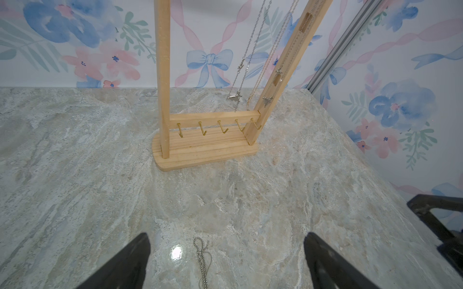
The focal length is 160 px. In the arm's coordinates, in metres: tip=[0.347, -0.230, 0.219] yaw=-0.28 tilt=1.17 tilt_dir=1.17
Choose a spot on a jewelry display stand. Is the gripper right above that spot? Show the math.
Jewelry display stand: pixel (188, 147)
Spot straight below the gripper: (191, 269)
Error right in the picture ≈ -0.036 m
Error up in the picture ≈ 0.203 m
Picture right, in the arm's axes = (cos(yaw), sin(yaw)) = (cos(-0.28), sin(-0.28)) = (0.961, -0.276)
Picture up, in the arm's axes = (-sin(yaw), cos(yaw)) = (0.276, 0.961)
Move = error right * picture right + error up * picture up = -0.036 * (0.961, -0.276) + 0.203 * (0.276, 0.961) = (0.021, 0.205) m
Goal = tip + move = (0.347, -0.230) + (0.021, 0.205) = (0.368, -0.025) m
Distance to move = sqrt(0.021^2 + 0.205^2) = 0.206 m
Lined up (within 0.02 m)? 0.206 >= 0.02, so no
